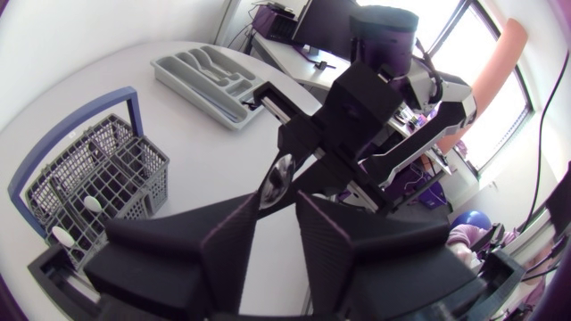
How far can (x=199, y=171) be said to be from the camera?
1.313 feet

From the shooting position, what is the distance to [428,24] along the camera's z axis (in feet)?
5.807

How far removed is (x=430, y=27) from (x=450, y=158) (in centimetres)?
181.2

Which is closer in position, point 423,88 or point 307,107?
point 423,88

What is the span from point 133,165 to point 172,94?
350 millimetres

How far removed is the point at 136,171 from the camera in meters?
0.227

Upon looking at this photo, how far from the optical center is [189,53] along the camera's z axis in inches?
23.51

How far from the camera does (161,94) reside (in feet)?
1.628

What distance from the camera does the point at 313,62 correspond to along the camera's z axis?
1308 mm

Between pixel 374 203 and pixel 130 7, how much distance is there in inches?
34.89

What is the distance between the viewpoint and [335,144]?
151 mm

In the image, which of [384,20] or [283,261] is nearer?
[384,20]

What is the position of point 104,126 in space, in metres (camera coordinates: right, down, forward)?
(-0.278, -0.031, 0.238)

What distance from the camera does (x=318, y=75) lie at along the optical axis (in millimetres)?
1156

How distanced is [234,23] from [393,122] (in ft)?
4.417

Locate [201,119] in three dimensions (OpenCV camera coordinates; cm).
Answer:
(-19.9, -6.9, 50.2)

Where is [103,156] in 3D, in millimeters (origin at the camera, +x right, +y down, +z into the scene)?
(-242, 15, 204)

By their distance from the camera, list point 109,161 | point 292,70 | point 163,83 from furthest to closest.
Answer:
point 292,70 > point 163,83 > point 109,161

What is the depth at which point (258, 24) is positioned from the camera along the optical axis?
123.5cm

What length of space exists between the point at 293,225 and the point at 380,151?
1940 millimetres

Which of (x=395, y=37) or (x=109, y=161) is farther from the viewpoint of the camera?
(x=109, y=161)

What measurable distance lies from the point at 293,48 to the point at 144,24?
3.381 ft

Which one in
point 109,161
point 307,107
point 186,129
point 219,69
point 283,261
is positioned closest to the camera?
point 109,161
